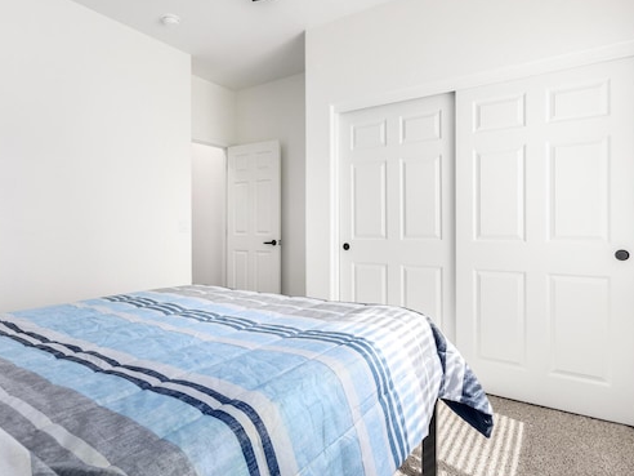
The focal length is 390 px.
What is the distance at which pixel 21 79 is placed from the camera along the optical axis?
249cm

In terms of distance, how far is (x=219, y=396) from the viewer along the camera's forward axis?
807 millimetres

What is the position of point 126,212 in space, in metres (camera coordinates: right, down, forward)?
(-1.59, -0.22, 3.18)

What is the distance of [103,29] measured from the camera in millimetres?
2984

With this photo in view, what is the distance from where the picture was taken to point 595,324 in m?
2.28

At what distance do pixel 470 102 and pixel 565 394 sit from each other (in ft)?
6.15

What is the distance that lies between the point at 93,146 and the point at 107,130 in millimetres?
187

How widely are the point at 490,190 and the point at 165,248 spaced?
2.72 metres

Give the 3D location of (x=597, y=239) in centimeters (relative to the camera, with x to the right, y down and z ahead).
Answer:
(158, 0, 226)

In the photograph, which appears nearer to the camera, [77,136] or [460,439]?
[460,439]

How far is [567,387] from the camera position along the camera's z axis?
92.7 inches

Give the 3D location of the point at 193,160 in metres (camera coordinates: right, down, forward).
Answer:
(-1.69, -1.06, 5.22)

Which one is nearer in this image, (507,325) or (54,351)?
(54,351)

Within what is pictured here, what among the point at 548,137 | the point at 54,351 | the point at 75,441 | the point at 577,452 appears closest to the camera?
the point at 75,441

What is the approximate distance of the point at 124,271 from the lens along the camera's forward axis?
3.16 meters

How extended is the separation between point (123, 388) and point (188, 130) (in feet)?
10.9

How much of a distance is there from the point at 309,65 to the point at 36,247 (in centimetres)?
249

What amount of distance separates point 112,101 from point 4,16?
32.3 inches

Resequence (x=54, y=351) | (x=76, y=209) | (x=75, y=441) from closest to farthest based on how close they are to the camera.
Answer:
(x=75, y=441), (x=54, y=351), (x=76, y=209)

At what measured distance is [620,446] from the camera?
1.98 meters

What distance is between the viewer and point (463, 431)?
209 centimetres

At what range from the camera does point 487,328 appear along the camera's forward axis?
2.60 m

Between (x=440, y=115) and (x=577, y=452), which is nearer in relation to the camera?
(x=577, y=452)
